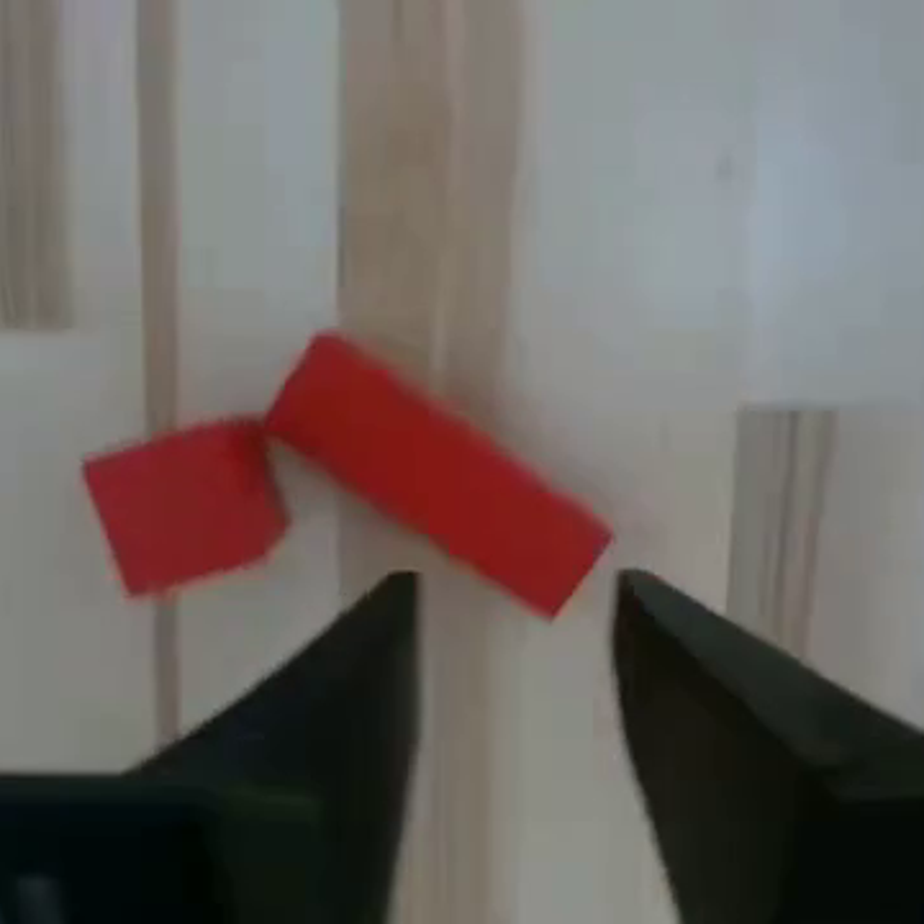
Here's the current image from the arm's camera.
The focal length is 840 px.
How long is the red block located at (409, 458) at its longest point (centimetres)? -> 7.3 centimetres.
Edge to edge, how wide is the red block located at (409, 458) (centimetres)? -> Just about 2.4 centimetres.
